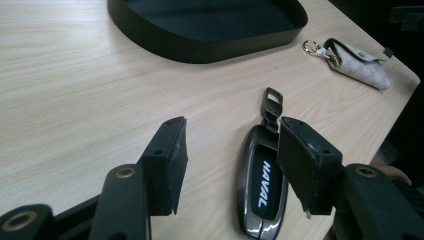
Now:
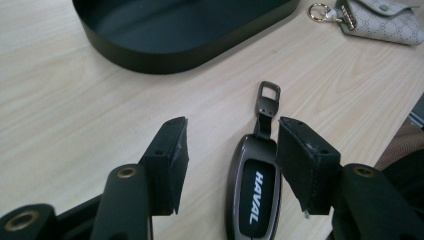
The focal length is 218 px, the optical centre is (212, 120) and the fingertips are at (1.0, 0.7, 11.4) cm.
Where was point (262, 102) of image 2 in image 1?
[268, 103]
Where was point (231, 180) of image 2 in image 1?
[241, 163]
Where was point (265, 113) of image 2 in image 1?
[271, 112]
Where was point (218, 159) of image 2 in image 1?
[227, 145]
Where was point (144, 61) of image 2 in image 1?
[160, 42]
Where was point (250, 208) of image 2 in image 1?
[259, 192]
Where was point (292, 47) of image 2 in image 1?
[291, 68]
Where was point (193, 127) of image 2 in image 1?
[205, 112]
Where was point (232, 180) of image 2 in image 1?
[243, 163]
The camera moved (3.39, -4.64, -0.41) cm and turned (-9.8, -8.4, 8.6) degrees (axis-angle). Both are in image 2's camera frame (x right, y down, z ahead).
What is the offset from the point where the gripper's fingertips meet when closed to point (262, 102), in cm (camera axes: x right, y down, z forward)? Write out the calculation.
Match in image 1: (268, 103)
Lens distortion: small
Without the rotation = (268, 103) rotated by (9.8, 8.4, -8.6) degrees = (300, 51)
Shift in y = 51 - 102 = -51 px
Pixels from centre = 51 - 120 = -69 px
Depth = (focal length * move down - pixels from centre * move ahead) / shift = (218 * (-4.64) - (-69) * (-0.41)) / (-51) = (-1011.52 - 28.29) / (-51) = -1039.81 / (-51) = 20.4 cm
Right of the camera = (x - centre x) * depth / focal length = (262 - 212) * 20.4 / 218 = 4.7 cm
Down from the camera = (y - centre y) * depth / focal length = (102 - 120) * 20.4 / 218 = -1.7 cm
Offset = (right, down, depth) - fingertips = (4.7, -1.7, 20.4) - (1.0, 0.7, 11.4) = (3.7, -2.4, 9.0) cm
Between the fingers? no
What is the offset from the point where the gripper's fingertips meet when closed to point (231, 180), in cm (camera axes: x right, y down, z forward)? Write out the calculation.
Match in image 1: (241, 163)
Lens distortion: small
Without the rotation = (241, 163) rotated by (9.8, 8.4, -8.6) degrees = (277, 119)
Shift in y = 119 - 180 = -61 px
Pixels from centre = 119 - 120 = -1 px
Depth = (focal length * move down - pixels from centre * move ahead) / shift = (218 * (-4.64) - (-1) * (-0.41)) / (-61) = (-1011.52 - 0.41) / (-61) = -1011.93 / (-61) = 16.6 cm
Right of the camera = (x - centre x) * depth / focal length = (231 - 212) * 16.6 / 218 = 1.4 cm
Down from the camera = (y - centre y) * depth / focal length = (180 - 120) * 16.6 / 218 = 4.6 cm
Offset = (right, down, depth) - fingertips = (1.4, 4.6, 16.6) - (1.0, 0.7, 11.4) = (0.4, 3.9, 5.2) cm
Between the fingers? no
